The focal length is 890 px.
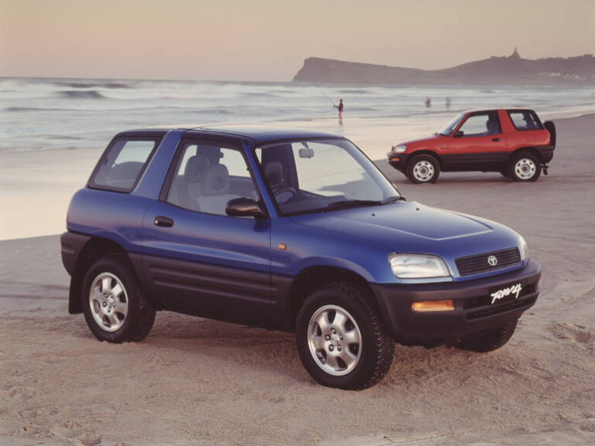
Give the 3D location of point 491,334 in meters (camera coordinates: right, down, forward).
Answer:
(1.47, 0.85, 6.75)

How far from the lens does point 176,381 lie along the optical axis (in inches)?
243

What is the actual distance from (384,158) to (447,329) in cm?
1976

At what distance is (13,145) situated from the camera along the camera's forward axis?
108ft

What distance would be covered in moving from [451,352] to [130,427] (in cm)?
276

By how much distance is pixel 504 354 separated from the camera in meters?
6.81

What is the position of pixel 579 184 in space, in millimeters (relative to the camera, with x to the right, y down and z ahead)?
(5801, -793, 18362)

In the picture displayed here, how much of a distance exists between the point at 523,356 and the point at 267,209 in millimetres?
2260

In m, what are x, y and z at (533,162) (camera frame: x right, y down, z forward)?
(5.13, -1.33, 19.39)

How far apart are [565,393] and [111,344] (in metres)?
3.53

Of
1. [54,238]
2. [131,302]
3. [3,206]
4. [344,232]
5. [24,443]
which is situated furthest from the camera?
[3,206]

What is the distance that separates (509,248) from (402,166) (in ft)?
45.4

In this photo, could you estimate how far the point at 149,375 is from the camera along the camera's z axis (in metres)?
6.33

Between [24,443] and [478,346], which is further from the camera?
[478,346]

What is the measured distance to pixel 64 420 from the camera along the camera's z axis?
211 inches

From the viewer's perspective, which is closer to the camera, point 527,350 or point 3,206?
point 527,350

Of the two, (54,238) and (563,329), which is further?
(54,238)

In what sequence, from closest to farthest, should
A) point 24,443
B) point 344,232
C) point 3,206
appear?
point 24,443 → point 344,232 → point 3,206

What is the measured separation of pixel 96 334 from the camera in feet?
24.1

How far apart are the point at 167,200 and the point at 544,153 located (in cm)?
1412

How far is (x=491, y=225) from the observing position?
20.9 ft

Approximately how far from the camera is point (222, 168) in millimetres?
6941

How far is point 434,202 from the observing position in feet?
52.7
